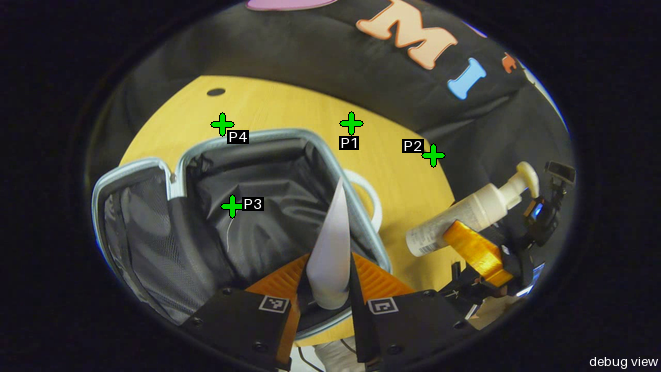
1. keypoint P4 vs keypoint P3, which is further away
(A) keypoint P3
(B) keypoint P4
B
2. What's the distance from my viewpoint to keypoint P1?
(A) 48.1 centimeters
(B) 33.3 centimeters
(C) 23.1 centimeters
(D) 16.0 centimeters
A
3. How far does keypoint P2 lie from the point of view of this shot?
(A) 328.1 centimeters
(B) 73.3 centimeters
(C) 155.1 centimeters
B
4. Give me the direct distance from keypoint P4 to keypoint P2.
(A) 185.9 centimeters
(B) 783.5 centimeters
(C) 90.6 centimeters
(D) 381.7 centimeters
C
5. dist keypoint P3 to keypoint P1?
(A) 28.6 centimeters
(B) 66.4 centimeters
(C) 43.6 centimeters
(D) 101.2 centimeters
C
